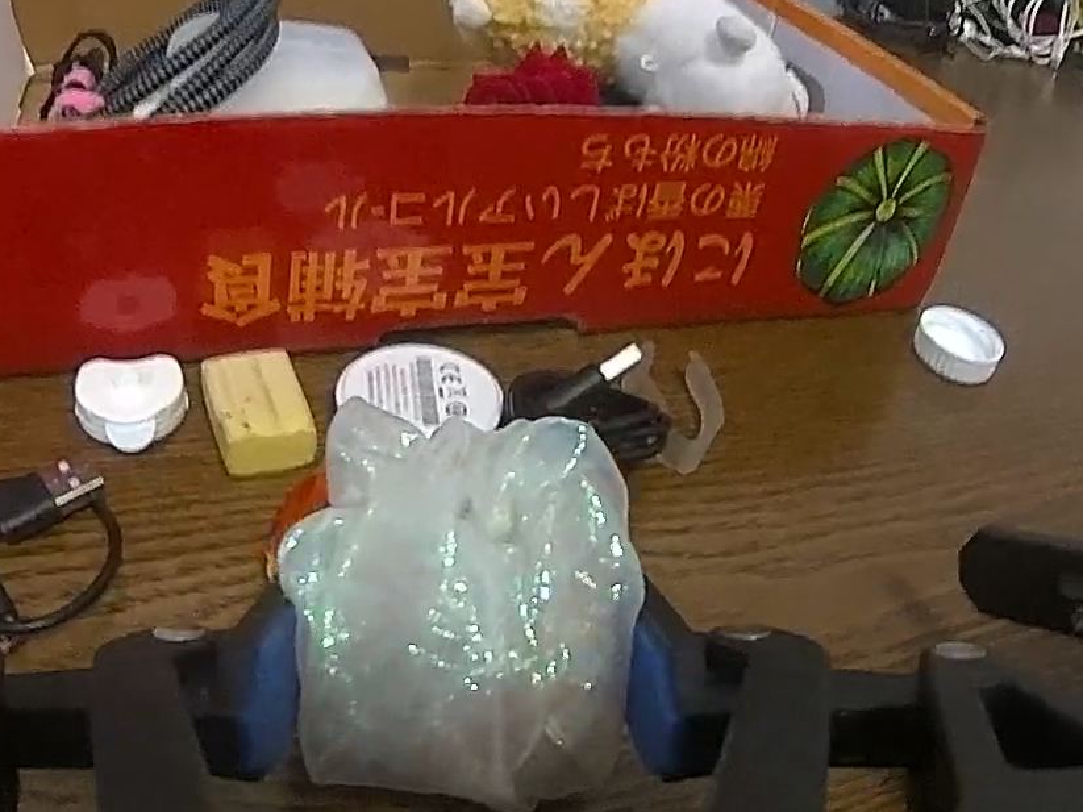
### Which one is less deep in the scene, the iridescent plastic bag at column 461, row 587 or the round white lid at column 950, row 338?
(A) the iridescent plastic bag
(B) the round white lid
(A)

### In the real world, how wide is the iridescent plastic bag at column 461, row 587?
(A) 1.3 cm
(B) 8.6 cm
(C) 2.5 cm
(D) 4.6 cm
(D)

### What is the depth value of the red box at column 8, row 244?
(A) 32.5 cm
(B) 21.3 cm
(B)

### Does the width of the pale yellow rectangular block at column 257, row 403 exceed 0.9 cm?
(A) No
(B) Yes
(B)

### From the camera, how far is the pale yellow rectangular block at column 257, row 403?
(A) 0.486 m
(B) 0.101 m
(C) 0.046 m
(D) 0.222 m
(D)

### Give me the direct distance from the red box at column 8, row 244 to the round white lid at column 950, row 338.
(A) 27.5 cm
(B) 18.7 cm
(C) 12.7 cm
(A)

